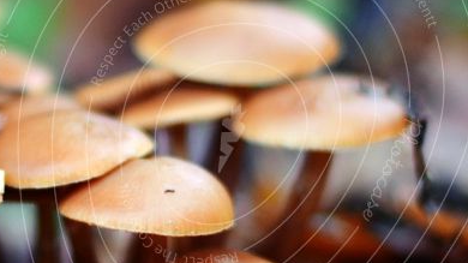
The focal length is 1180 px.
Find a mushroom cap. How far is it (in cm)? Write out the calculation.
Pixel: (238, 42)
Opposite edges: (135, 42), (339, 45)
Size in pixels = sqrt((339 - 135)^2 + (45 - 42)^2) = 204 px
Actual size ≈ 3.9 cm
Distance from the camera = focal length * actual size / size in pixels = 1180 * 3.9 / 204 = 22.6 cm
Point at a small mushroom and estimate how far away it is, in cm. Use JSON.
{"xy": [54, 168], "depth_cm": 20.7}
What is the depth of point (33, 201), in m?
0.219
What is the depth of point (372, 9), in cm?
23.3
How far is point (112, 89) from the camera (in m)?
0.227
